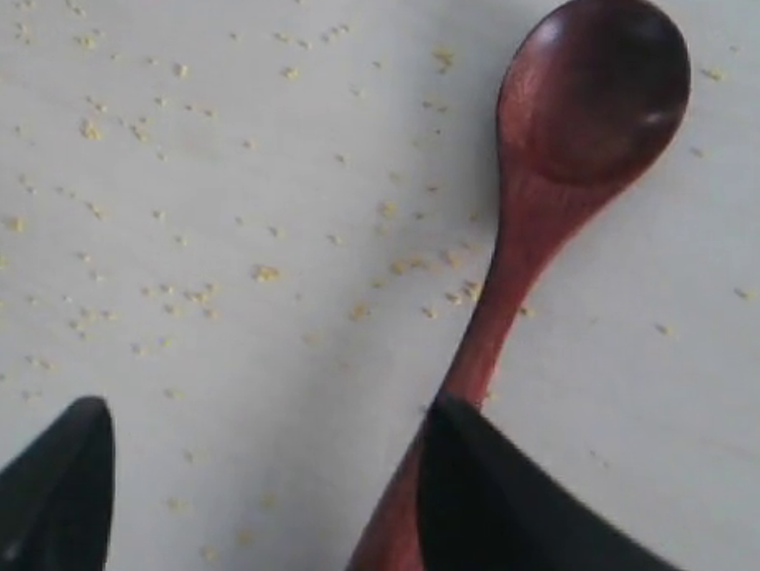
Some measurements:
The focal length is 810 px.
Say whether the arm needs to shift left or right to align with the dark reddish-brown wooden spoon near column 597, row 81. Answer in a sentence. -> With respect to the fingers, the dark reddish-brown wooden spoon near column 597, row 81 is located on the right.
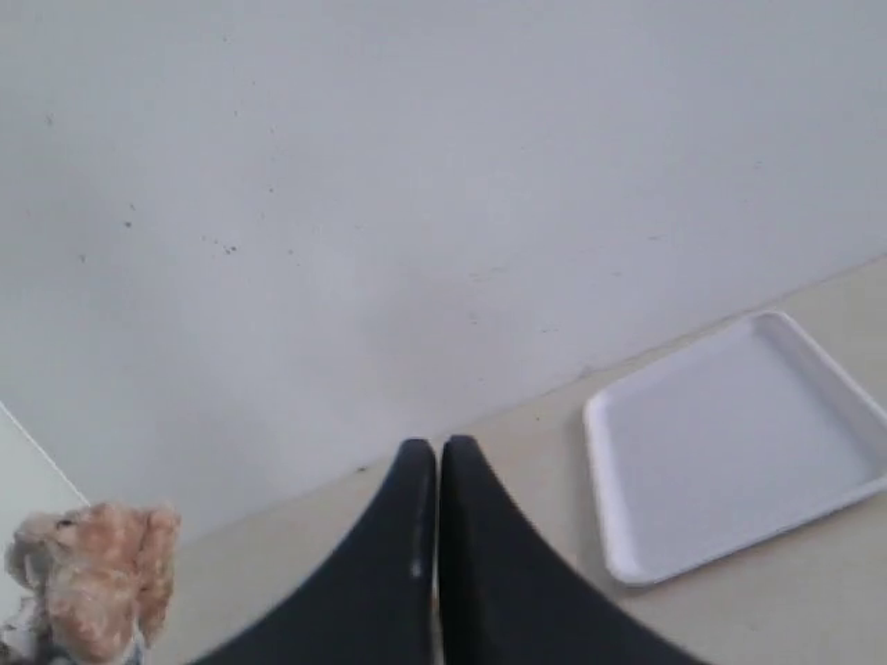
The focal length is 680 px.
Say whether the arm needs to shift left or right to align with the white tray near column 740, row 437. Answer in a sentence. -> With respect to the fingers, the white tray near column 740, row 437 is located on the right.
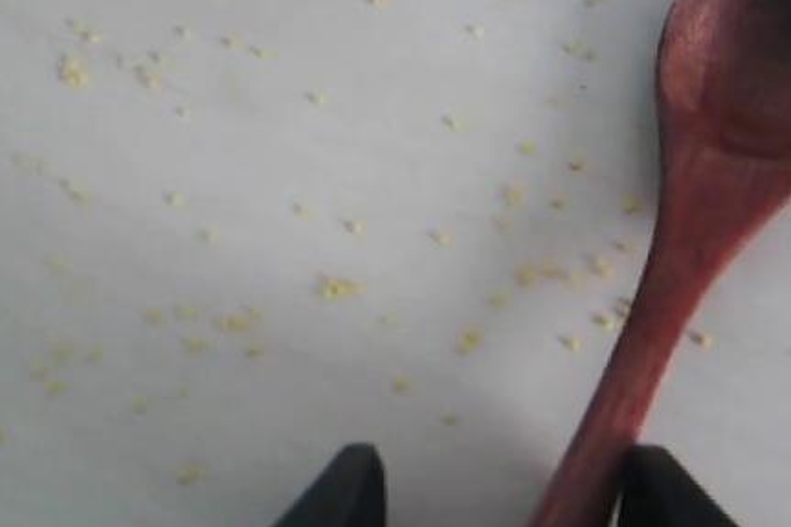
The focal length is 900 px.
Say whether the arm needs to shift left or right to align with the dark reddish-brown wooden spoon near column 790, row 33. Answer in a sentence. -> With respect to the fingers, the dark reddish-brown wooden spoon near column 790, row 33 is located on the right.
